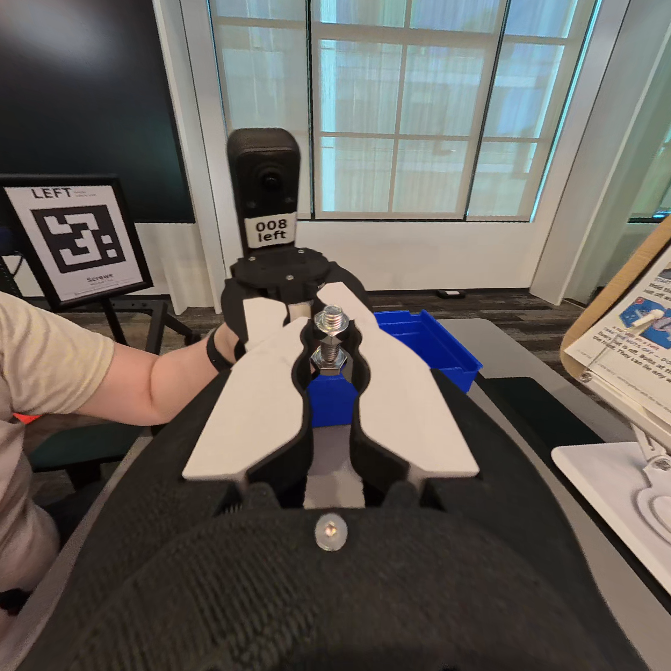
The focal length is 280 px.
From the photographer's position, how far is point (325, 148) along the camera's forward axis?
251.4 cm

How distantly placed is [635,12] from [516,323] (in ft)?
8.079

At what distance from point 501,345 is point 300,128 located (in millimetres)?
2625

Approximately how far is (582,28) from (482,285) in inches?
84.59

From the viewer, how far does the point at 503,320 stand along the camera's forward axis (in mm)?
2553

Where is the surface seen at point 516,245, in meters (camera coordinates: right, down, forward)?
(1.907, -0.951, 2.974)

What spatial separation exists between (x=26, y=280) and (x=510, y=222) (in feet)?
15.130

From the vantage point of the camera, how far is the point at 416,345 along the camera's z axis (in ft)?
2.006

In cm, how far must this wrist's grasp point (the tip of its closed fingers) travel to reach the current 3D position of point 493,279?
351.5

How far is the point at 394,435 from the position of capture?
72 mm

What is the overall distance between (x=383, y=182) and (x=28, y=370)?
114.49 inches

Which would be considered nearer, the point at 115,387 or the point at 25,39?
the point at 115,387

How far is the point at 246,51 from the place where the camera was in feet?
7.151

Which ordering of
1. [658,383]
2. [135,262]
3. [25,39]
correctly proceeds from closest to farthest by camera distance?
1. [658,383]
2. [135,262]
3. [25,39]

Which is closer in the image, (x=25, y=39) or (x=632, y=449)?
(x=632, y=449)

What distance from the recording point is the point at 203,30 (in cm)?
204.5

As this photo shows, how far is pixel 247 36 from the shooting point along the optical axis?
2.139 metres

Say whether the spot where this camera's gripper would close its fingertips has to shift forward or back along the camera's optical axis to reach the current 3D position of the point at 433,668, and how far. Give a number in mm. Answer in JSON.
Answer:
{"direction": "back", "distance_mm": 109}

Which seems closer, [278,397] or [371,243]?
[278,397]

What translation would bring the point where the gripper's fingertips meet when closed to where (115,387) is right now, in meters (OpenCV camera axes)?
(-0.286, 0.074, 0.222)

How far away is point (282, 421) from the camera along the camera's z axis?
76 mm

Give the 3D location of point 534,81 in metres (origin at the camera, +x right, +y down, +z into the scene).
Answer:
(1.712, -2.183, 2.417)

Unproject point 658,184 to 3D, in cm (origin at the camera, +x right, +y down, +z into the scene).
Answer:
(333.6, -155.9, 290.4)

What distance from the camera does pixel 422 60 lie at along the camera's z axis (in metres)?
2.294

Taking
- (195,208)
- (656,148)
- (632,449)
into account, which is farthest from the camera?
(656,148)

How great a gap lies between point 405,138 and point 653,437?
9.695ft

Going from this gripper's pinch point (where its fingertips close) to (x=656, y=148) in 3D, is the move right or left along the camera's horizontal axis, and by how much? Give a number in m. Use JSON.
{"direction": "right", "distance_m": 2.679}
